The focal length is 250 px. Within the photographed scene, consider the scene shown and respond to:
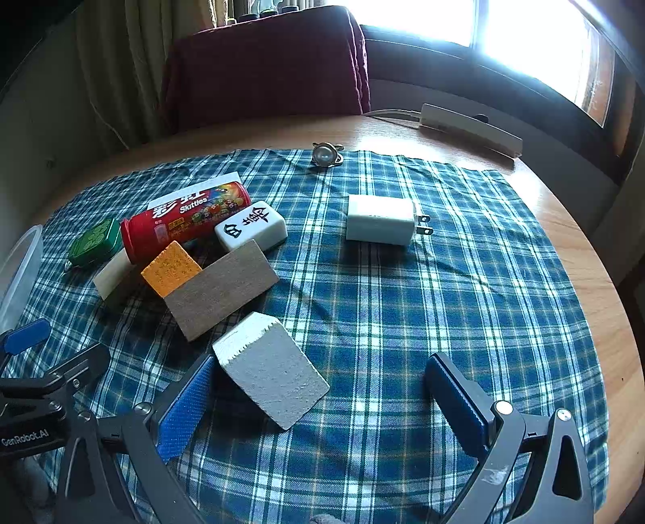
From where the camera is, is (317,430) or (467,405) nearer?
(467,405)

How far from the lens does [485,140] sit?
11.62 inches

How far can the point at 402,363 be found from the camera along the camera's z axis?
11.3 cm

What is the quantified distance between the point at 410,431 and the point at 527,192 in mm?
327

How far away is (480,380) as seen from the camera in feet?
0.34

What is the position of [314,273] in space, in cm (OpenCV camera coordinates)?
(-0.6, -0.6, 14.7)

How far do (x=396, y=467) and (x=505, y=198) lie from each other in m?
0.27

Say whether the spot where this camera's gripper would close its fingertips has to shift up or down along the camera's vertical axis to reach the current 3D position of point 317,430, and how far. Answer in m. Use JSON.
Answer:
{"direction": "down", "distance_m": 0.027}

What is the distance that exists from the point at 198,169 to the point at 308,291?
8.50 inches

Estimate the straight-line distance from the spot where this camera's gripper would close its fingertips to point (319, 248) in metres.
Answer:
0.07

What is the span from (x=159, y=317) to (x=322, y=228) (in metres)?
0.12

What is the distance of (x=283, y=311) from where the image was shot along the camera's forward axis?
0.13 meters

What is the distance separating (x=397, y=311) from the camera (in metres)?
0.13

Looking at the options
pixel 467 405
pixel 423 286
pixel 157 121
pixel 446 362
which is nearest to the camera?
pixel 467 405

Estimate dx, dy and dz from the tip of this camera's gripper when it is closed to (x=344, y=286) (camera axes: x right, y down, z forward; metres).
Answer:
(0.010, -0.035, 0.012)

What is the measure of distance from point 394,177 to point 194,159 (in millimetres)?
245

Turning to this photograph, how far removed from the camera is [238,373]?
8.6 centimetres

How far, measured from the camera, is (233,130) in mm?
332

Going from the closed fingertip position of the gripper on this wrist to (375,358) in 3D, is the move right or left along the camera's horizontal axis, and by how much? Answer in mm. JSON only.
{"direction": "right", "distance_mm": 24}

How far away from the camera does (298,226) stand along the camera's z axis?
0.17m

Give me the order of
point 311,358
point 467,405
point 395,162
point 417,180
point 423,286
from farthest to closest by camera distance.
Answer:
point 395,162, point 417,180, point 423,286, point 311,358, point 467,405

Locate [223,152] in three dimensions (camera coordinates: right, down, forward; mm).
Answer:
(-130, -171, 270)

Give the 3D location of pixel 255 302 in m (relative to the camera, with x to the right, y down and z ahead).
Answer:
(-0.038, 0.010, 0.135)

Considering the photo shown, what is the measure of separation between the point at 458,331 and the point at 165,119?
0.71 m

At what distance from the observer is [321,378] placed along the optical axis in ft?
0.34

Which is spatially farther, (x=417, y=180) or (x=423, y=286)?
(x=417, y=180)

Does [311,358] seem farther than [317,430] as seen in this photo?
Yes
